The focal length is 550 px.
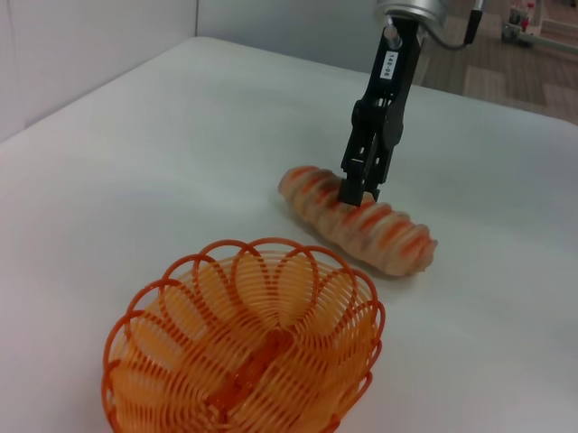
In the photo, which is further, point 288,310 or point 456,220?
point 456,220

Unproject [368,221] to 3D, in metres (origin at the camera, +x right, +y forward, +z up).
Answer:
(0.066, 0.428, -0.002)

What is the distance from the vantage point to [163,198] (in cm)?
49.2

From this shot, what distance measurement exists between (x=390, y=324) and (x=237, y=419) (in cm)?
14.1

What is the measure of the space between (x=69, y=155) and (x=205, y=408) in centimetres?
31.9

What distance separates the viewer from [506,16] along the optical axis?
3.850 metres

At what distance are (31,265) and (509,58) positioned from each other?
10.608 ft

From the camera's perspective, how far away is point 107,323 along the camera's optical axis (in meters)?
0.365

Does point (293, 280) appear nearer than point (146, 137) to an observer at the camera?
Yes

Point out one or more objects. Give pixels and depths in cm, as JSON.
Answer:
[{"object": "loaf", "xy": [379, 233], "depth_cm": 42.2}, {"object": "floor", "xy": [524, 63], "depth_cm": 308.4}]

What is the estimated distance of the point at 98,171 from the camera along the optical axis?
51.4 centimetres

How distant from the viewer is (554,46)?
3.410 meters

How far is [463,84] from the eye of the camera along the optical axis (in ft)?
8.759

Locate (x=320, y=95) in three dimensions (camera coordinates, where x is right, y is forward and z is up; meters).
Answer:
(0.050, 0.742, 0.167)

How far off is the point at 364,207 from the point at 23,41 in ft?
1.138

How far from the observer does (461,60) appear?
2.979 m

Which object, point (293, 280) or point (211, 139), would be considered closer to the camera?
point (293, 280)

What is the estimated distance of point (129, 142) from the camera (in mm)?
567
